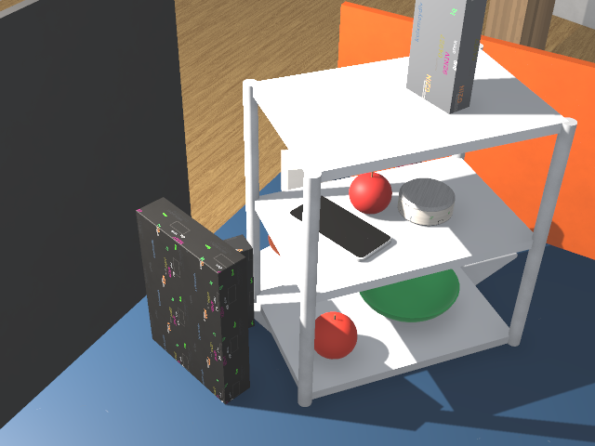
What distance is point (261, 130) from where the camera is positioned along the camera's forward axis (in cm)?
347.1

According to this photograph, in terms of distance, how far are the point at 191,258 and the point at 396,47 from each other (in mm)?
824

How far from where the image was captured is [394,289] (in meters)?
1.423

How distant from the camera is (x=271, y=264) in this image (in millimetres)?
1500

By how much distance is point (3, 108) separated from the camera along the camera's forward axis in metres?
1.418

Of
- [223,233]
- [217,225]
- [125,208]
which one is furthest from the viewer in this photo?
[217,225]

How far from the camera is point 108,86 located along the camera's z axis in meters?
1.642

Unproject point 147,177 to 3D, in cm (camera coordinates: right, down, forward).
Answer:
(-33.9, -10.4, 186.3)

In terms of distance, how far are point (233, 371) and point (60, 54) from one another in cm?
68.3

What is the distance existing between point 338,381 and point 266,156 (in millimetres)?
2123

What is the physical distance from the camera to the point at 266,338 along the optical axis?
1.354 meters

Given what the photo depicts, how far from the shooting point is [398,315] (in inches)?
51.81

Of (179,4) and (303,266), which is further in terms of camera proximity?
(179,4)

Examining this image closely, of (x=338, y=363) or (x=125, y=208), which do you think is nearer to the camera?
(x=338, y=363)

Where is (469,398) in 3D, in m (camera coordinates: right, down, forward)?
(0.264, 0.268, 1.262)

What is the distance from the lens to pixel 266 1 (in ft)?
14.878

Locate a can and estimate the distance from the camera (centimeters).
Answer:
(426, 202), 123.2 centimeters

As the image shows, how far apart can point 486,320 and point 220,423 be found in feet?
1.560
